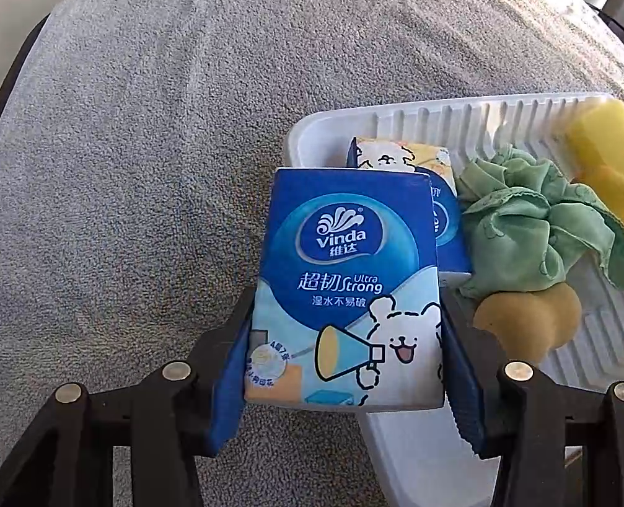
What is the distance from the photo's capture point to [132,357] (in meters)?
0.159

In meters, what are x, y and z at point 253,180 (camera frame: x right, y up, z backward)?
(-0.032, 0.039, -0.200)

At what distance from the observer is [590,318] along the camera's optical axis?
0.176 metres

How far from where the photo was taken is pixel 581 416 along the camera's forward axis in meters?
0.061

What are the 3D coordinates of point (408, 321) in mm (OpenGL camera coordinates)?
(25, -18, -97)

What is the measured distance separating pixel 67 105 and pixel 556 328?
31.9 centimetres

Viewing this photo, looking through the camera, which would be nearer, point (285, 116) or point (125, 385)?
point (125, 385)

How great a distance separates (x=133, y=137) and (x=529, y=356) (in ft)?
0.782

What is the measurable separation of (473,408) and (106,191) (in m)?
0.203

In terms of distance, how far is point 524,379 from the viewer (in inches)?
2.77

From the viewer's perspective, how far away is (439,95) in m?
0.236

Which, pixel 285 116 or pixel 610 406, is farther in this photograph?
pixel 285 116

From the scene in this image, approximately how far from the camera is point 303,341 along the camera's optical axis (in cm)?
9.8

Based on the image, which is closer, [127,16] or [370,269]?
[370,269]

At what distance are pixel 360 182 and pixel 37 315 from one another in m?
0.176

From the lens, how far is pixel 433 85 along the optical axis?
0.239 meters

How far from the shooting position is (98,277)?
0.567ft

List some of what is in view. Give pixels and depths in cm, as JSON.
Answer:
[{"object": "crumpled green cloth", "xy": [528, 232], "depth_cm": 14.7}, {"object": "blue Vinda tissue pack", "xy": [349, 276], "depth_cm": 10.2}, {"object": "grey towel", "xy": [150, 152], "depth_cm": 20.3}]
